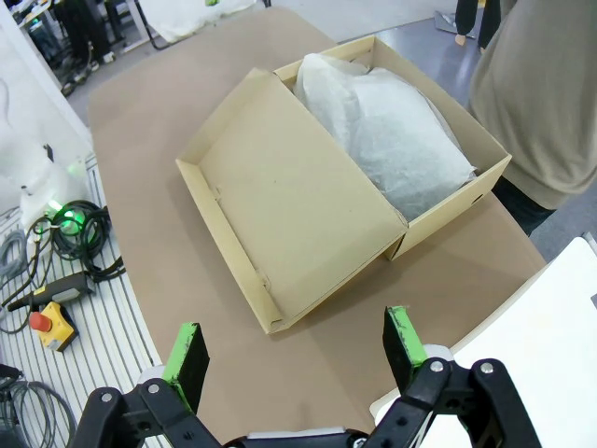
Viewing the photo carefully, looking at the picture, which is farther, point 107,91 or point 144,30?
point 144,30

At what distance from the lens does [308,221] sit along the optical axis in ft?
1.460

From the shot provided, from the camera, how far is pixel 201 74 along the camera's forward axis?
0.699m

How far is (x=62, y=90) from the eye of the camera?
2.189 meters

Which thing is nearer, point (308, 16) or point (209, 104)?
point (209, 104)

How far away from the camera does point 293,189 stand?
0.461 meters

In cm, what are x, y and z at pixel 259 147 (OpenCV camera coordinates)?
(-5.9, -12.7, 49.9)

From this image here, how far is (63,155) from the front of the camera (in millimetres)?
1641

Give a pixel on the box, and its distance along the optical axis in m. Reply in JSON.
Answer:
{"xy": [448, 210], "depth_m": 0.424}

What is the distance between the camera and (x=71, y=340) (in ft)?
1.913

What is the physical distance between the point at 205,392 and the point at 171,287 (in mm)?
167

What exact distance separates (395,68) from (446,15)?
2.632m

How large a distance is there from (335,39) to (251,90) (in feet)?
6.762

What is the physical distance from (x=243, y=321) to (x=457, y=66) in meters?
2.335

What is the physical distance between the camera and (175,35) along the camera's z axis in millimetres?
2279

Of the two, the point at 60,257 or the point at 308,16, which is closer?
the point at 60,257

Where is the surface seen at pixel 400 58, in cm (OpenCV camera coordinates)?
(17.4, -29.6, 50.9)

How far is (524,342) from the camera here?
290 millimetres
